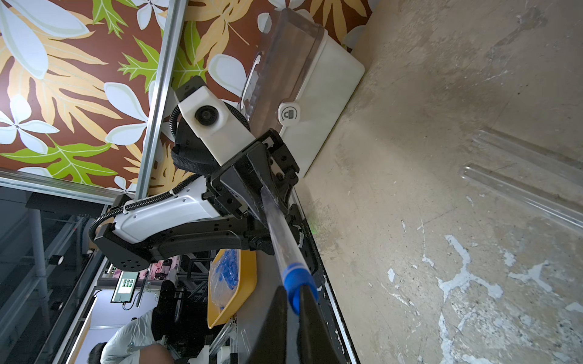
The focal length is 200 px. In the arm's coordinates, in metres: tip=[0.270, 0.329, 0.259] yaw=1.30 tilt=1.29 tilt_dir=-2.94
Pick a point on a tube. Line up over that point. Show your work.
Tube: pixel (279, 232)
Spot straight below the gripper: (291, 297)
Gap right in the picture ≈ -0.031 m
Gap up in the picture ≈ 0.039 m
Picture right, in the arm's axes = (cos(yaw), sin(yaw)) = (cos(1.30), sin(1.30)) = (0.267, 0.964)
Picture up, in the arm's axes = (-sin(yaw), cos(yaw)) = (-0.964, 0.267)
Move = gap right × picture right + gap up × picture up = -0.031 × (0.267, 0.964) + 0.039 × (-0.964, 0.267) = (-0.046, -0.019) m
Goal = tip + move = (0.270, 0.329) + (-0.046, -0.019) = (0.224, 0.310) m
Length of the move = √((-0.046)² + (-0.019)²) = 0.050 m
Lined up to begin with (within 0.02 m)? 0.050 ≥ 0.02, so no
